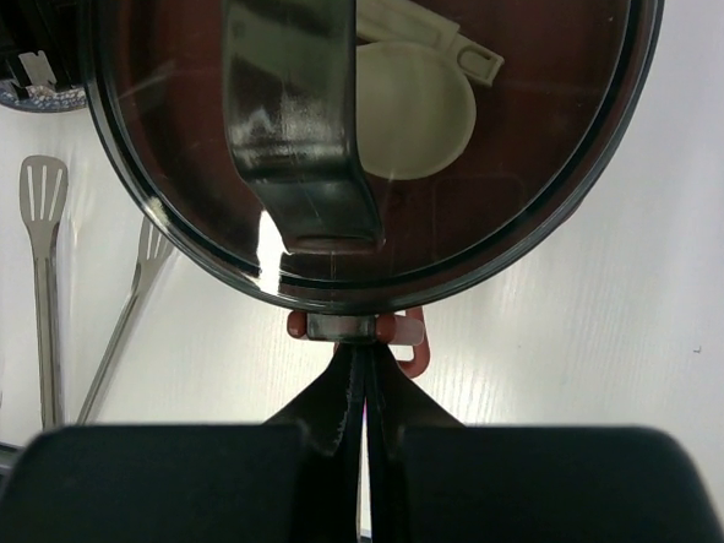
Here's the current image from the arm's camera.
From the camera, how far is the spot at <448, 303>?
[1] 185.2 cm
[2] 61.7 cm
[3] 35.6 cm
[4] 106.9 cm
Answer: 3
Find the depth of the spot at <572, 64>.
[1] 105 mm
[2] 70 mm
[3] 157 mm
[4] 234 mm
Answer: 1
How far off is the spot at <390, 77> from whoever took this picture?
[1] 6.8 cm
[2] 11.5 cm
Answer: 2
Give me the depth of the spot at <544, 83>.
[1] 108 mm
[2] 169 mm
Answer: 1
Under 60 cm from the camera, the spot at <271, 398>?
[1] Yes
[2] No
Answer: 1
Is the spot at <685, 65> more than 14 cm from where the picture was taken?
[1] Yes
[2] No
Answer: 1
